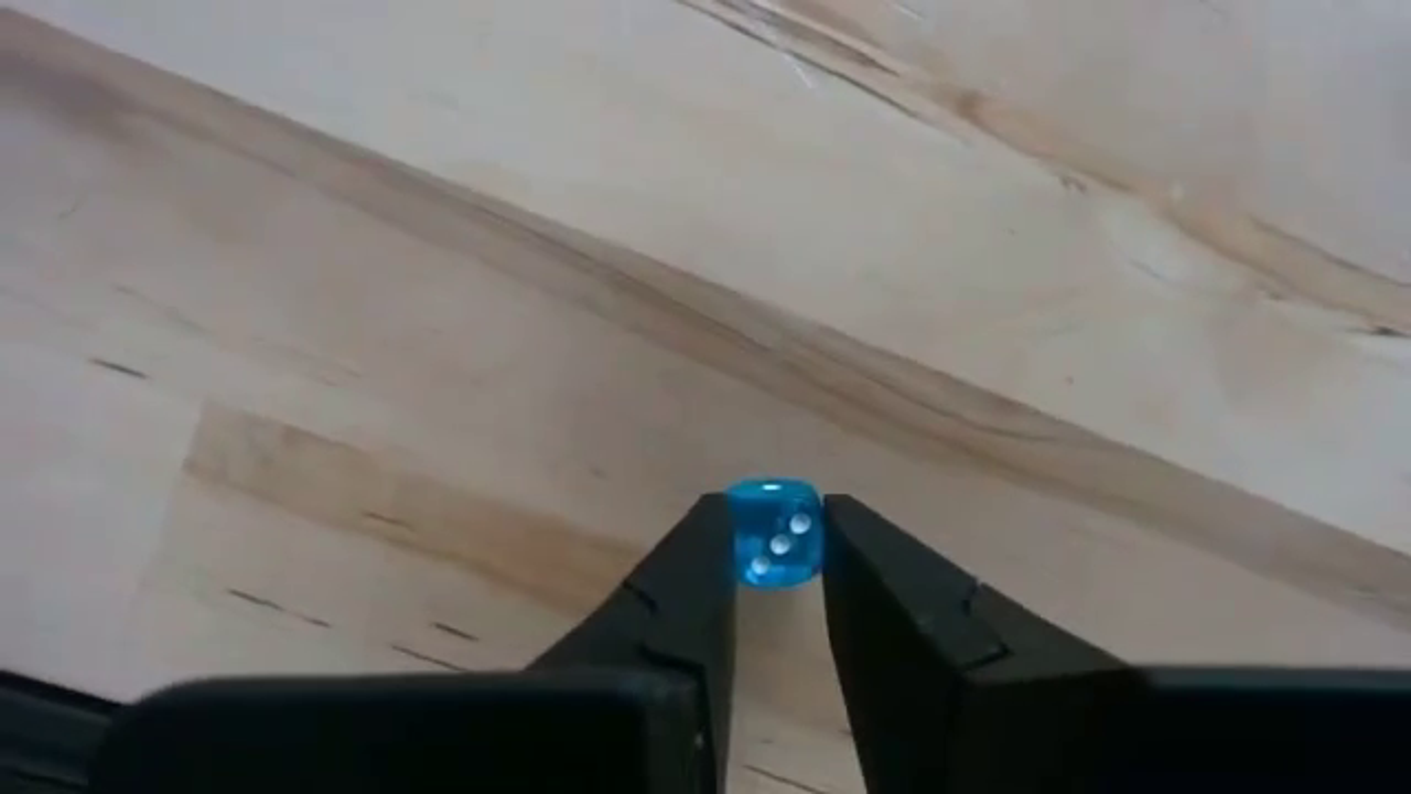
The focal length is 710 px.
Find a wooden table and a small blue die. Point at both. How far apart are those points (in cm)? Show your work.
Wooden table: pixel (442, 263), depth ~ 11.4 cm
Small blue die: pixel (770, 532), depth ~ 10.4 cm
Difference across the image ~ 6.7 cm
Depth difference = 11.4 - 10.4 = 1.0 cm
Distance = sqrt(difference across the image**2 + depth difference**2) = sqrt(6.7**2 + 1.0**2) = 6.8 cm
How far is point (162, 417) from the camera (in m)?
0.11
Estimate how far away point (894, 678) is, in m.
0.07
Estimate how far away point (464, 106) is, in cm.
11.2
